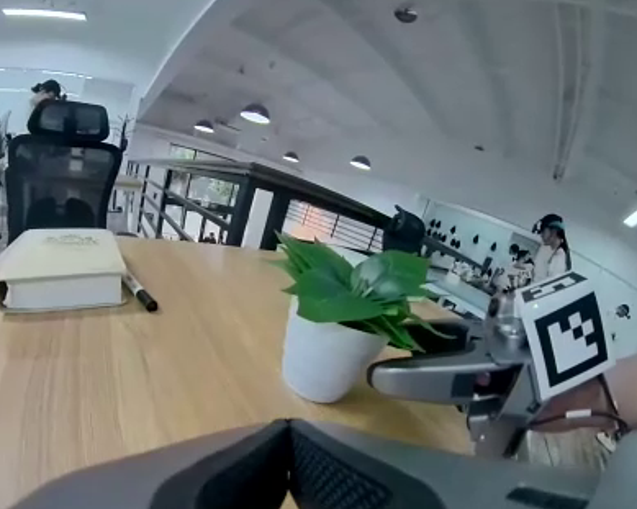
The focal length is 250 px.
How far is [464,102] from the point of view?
12.797ft

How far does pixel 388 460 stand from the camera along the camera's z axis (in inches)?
2.31

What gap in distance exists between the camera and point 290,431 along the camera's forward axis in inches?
3.35

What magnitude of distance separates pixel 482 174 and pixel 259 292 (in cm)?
649.1

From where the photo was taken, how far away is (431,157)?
5835mm

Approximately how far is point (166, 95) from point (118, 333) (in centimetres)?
732.5

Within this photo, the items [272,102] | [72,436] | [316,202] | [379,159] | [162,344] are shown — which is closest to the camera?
[72,436]

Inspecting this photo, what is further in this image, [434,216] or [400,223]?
[434,216]

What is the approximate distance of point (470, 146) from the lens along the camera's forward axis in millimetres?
5266

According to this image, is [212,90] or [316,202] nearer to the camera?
[316,202]

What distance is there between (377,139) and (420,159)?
4.026ft

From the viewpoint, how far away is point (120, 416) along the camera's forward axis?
12.3 centimetres

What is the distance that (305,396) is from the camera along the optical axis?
0.724 ft

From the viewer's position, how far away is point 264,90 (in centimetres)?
521.7

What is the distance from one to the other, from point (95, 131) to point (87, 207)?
0.341 m

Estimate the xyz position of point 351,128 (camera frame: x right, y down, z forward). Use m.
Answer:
(0.910, -3.341, 6.409)

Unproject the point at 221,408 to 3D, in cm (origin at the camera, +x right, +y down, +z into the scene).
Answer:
(-8.1, 13.1, 17.4)

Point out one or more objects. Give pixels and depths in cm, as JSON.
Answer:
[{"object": "plant", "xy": [336, 315], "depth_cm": 15.2}, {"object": "black office chair", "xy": [69, 172], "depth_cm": 75.2}]
